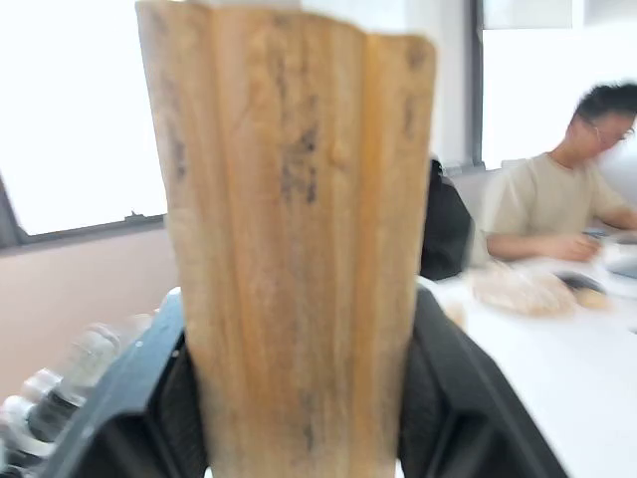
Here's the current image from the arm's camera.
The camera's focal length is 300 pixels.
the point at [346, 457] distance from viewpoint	2.7 inches.
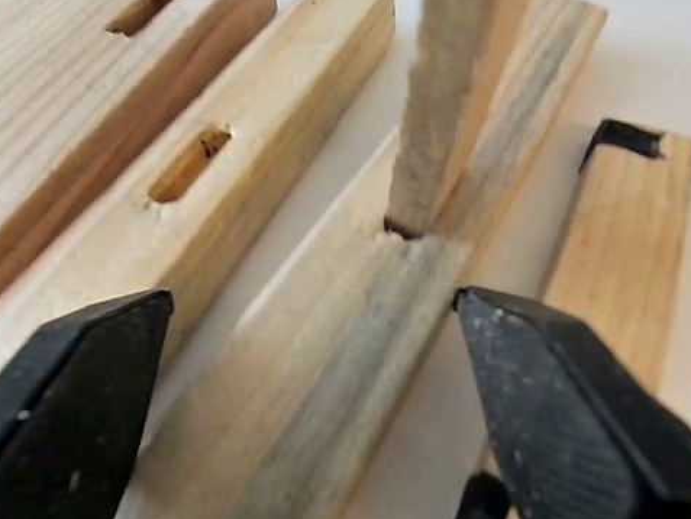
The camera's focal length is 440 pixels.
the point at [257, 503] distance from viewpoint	3.0 inches.
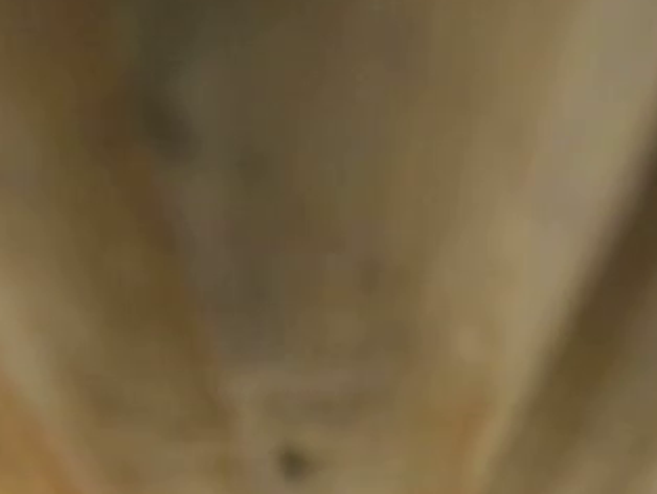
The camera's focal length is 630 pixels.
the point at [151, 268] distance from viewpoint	1.6 inches.
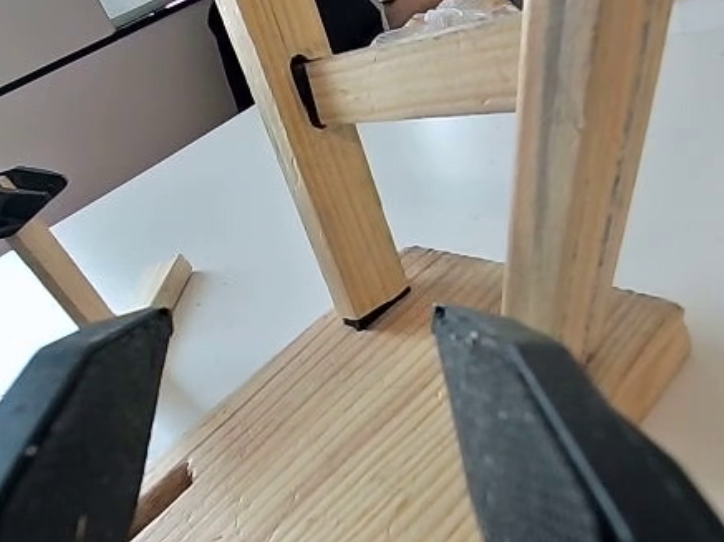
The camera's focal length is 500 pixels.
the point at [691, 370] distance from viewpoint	7.4 inches.
